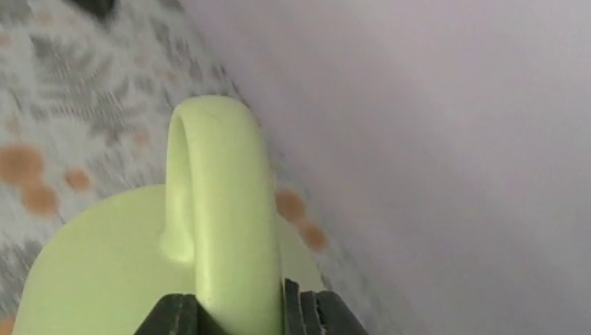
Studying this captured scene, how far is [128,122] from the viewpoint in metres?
0.61

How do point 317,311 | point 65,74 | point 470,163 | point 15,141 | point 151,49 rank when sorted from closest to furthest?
point 317,311
point 470,163
point 15,141
point 65,74
point 151,49

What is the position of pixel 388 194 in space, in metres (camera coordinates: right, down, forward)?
(0.084, 0.024, 0.581)

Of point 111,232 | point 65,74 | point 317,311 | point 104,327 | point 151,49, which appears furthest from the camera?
point 151,49

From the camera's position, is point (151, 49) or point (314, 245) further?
point (151, 49)

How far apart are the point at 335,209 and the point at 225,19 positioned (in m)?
0.25

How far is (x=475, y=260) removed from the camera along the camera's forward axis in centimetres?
52.9

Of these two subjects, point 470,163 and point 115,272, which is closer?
point 115,272

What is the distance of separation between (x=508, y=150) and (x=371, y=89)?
0.441 ft

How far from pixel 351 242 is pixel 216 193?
554 mm

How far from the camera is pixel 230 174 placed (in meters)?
0.10

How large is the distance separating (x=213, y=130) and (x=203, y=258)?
0.83 inches

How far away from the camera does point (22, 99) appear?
0.58 metres

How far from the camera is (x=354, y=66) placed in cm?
56.4

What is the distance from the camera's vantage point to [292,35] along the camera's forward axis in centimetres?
61.3

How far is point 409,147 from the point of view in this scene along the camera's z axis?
1.786 ft

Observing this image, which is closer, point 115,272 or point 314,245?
point 115,272

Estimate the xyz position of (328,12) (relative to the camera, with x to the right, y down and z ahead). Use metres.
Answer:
(0.030, -0.145, 0.569)

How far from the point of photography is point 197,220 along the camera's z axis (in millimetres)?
92

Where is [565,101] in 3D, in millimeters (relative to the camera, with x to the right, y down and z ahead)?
(182, -46, 431)

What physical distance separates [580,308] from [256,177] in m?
0.44

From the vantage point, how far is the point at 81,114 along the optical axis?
23.52 inches

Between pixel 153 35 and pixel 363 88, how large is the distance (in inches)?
10.85
